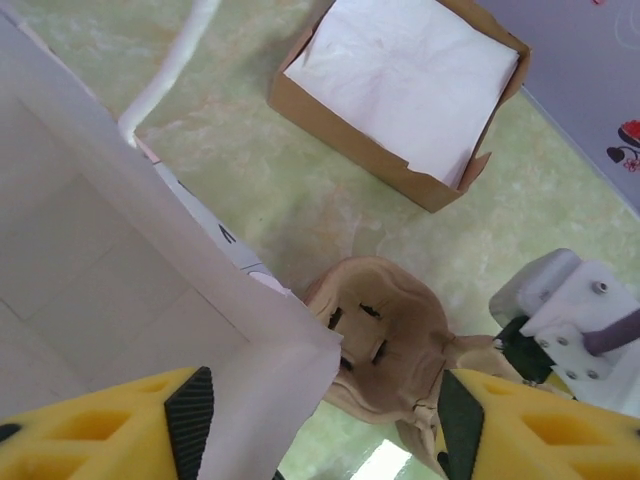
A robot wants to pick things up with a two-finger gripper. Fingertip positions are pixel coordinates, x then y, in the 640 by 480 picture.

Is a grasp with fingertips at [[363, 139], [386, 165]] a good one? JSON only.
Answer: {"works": false, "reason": "too_narrow"}

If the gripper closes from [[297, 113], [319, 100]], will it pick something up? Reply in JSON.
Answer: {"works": true}

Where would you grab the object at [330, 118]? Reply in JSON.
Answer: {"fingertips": [[355, 153], [368, 134]]}

